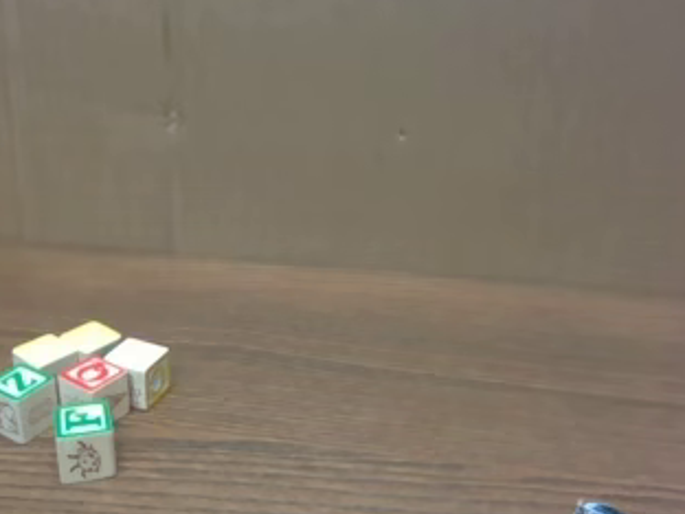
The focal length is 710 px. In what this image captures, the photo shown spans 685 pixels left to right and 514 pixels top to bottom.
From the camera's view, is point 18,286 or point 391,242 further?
point 391,242

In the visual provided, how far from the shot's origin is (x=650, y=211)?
61.0cm

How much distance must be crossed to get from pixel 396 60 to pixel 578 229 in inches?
7.96

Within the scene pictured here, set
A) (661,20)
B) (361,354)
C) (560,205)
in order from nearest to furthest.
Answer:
(361,354), (661,20), (560,205)

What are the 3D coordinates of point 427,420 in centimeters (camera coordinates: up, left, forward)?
(-9.9, -4.9, 44.2)

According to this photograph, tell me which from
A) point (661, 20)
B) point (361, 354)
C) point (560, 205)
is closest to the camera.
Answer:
point (361, 354)

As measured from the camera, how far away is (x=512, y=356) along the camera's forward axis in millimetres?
523

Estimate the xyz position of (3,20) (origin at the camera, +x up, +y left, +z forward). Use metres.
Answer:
(0.202, 0.287, 0.572)

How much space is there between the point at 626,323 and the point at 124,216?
424mm

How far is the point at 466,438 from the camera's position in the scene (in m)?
0.429

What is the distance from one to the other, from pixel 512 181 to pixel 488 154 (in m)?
0.030

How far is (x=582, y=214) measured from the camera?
61.2 centimetres

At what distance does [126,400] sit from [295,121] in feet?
0.928

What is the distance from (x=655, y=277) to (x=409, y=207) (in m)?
0.206

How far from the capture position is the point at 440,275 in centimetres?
63.9

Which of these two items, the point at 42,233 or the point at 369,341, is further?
the point at 42,233

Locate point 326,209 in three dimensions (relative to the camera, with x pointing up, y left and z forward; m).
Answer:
(0.040, 0.016, 0.622)

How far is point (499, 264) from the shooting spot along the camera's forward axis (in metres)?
0.633

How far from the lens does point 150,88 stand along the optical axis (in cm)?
58.9

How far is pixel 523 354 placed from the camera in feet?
1.730

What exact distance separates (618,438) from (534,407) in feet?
0.157

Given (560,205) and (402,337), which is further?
(560,205)

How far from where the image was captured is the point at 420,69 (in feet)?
1.894
